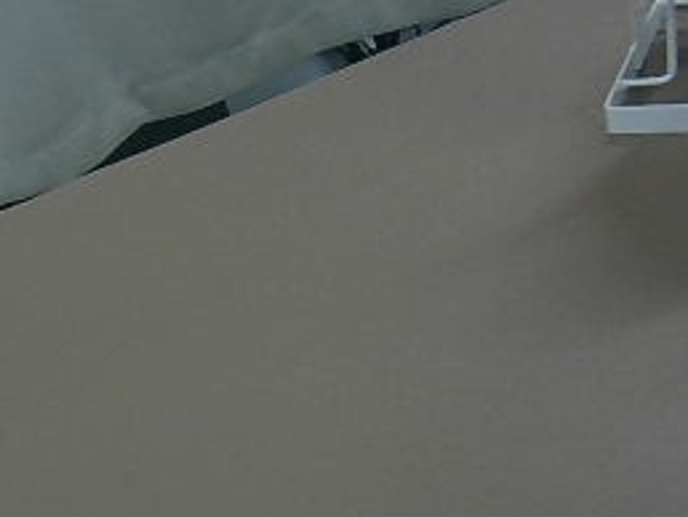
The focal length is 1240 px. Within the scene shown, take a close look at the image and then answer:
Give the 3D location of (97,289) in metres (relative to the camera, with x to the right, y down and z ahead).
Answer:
(-0.123, 0.015, 0.611)

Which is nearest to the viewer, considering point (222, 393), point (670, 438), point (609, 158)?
point (670, 438)

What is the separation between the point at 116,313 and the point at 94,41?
28.71 inches

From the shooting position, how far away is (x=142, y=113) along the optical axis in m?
1.298

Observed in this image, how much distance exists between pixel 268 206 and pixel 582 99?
6.37 inches

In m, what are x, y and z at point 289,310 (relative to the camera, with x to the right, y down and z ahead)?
(-0.024, 0.023, 0.558)

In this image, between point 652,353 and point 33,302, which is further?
point 33,302

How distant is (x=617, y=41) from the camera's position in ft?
2.225

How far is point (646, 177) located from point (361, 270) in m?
0.130

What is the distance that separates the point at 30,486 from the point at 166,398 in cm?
6.9

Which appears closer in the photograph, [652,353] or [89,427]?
[652,353]

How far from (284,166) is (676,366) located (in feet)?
0.845

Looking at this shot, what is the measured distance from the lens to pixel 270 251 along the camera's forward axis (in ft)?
1.966

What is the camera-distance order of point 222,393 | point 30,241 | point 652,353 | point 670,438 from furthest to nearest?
point 30,241 > point 222,393 > point 652,353 > point 670,438

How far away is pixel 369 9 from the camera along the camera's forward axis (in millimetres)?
1320

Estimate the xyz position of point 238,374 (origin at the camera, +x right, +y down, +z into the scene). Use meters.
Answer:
(-0.045, 0.050, 0.530)

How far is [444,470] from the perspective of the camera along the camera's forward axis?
45.6cm

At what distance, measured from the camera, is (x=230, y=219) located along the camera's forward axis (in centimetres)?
63.4

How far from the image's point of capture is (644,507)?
0.421 meters

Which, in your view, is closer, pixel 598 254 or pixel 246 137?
pixel 598 254

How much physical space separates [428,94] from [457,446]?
0.270 meters

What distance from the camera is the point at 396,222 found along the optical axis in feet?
1.951

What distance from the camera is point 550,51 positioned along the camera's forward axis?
68.6 cm
